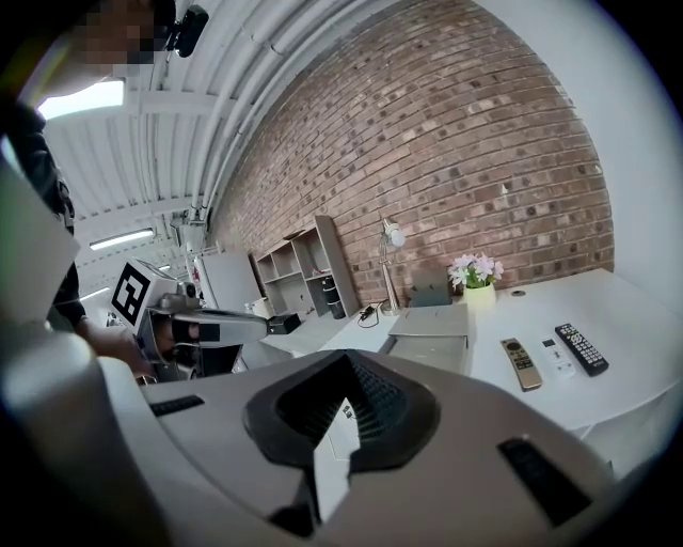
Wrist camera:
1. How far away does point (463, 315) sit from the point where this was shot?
16.9 in.
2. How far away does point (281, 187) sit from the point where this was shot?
45.5 in.
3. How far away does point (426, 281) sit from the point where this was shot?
26.4 in.
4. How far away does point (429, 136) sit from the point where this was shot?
20.9 in.
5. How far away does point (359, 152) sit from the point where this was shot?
28.9 in.
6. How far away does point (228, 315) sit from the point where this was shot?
6.4 in.
